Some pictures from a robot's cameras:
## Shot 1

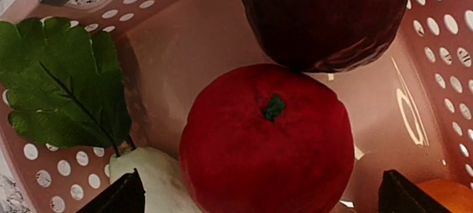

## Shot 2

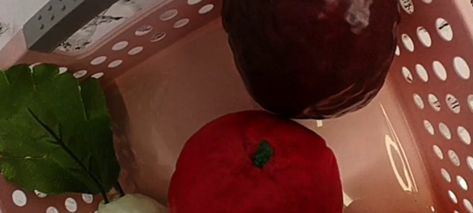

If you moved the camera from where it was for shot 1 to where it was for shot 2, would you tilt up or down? up
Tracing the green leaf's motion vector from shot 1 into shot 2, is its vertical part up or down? down
